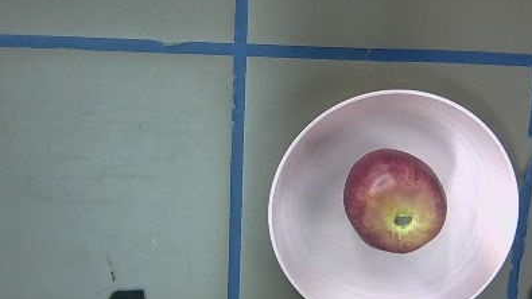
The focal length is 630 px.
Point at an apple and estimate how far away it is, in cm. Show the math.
Location: (395, 202)
Edges: (344, 201), (446, 201)
Apparent span = 446 - 344 = 102 px
Real span ≈ 7.2 cm
Distance = focal length × real span / apparent span = 630 × 7.2 / 102 = 44.5 cm
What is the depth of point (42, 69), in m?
0.486
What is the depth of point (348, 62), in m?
0.490
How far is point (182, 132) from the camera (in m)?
0.500
